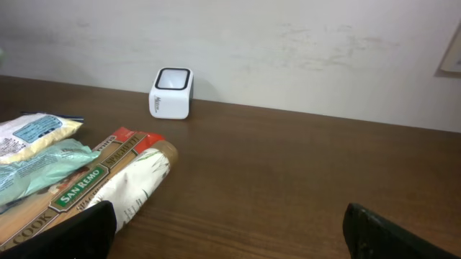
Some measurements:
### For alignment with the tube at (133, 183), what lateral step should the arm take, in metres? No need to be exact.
0.12 metres to the left, approximately.

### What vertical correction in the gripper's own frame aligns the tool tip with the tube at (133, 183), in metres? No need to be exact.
Move 0.11 metres down.

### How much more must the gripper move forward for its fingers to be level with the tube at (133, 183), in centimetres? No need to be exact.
Approximately 17 centimetres.

